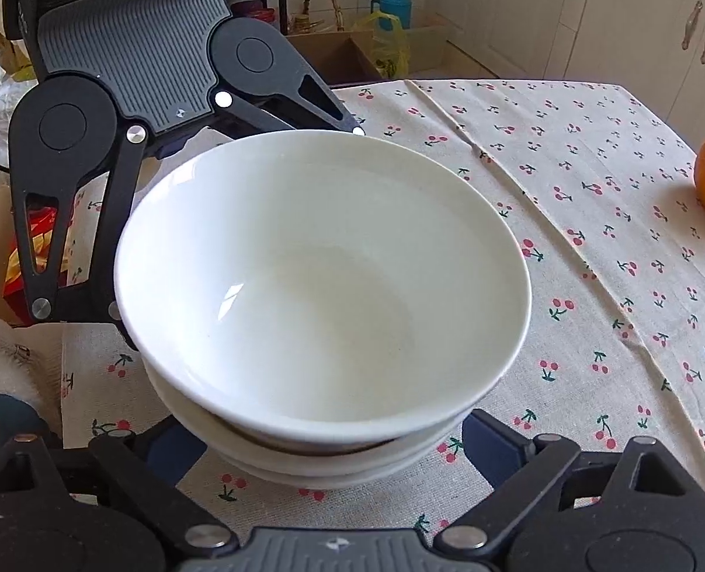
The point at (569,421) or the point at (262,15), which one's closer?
point at (569,421)

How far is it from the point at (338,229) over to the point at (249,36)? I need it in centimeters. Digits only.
9.9

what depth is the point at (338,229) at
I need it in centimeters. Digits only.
14.4

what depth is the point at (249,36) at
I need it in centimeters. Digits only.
16.2

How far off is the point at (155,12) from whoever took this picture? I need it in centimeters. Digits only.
13.3

